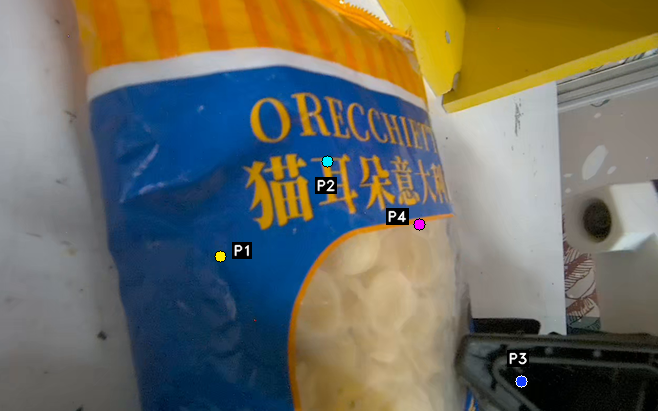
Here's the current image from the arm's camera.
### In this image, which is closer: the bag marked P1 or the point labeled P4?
The bag marked P1

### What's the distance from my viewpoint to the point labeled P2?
Around 11 centimetres

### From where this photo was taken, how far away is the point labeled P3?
Around 17 centimetres

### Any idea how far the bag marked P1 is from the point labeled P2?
Around 4 centimetres

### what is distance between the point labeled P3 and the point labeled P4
Around 9 centimetres

